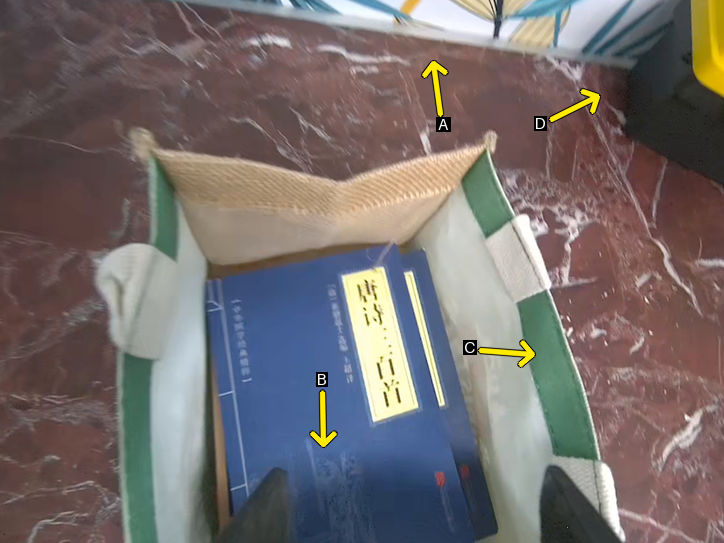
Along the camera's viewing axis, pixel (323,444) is 26.8 centimetres out.
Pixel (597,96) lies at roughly 58.8 centimetres from the camera.
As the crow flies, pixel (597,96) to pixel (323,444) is 61.8 centimetres.
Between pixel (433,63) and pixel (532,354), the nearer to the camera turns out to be pixel (532,354).
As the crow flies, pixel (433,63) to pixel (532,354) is 44.4 centimetres.
